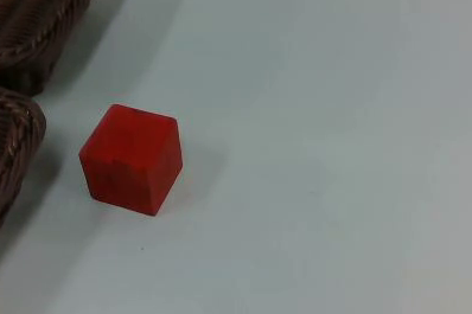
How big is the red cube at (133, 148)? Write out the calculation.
True size ≈ 6.6 cm
Edges: (117, 205), (144, 112)
Size in pixels = √((144 - 117)² + (205 - 112)²) = 97 px
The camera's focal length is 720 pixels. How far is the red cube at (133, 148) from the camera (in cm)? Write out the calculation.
Depth = focal length × true size / size in pixels = 720 × 6.6 / 97 = 49.0 cm
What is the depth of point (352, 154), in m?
0.514
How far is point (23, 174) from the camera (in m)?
0.452
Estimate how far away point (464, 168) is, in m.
0.501
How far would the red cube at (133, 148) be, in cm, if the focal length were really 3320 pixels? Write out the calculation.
Depth = focal length × true size / size in pixels = 3320 × 6.6 / 97 = 225.9 cm
